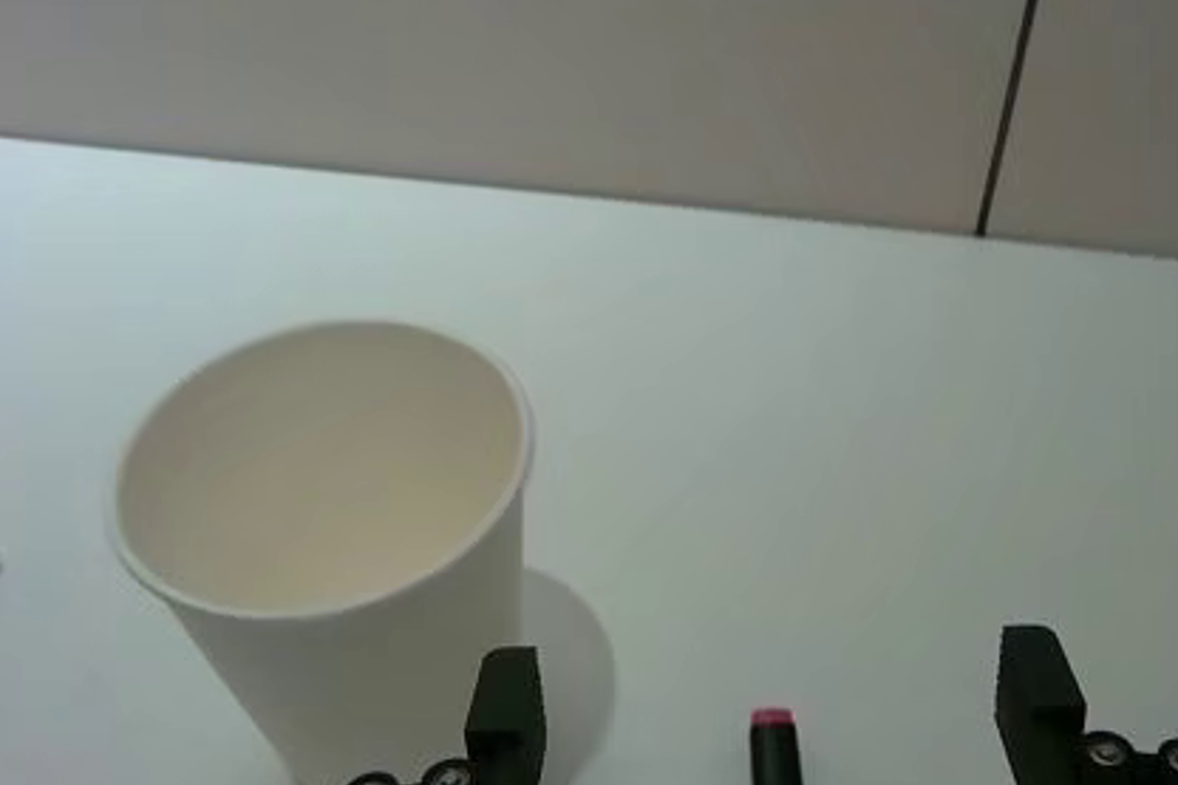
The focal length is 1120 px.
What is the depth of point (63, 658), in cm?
34.4
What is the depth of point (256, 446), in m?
0.274
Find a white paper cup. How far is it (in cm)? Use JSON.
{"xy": [318, 500], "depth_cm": 29.2}
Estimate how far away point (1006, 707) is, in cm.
16.4
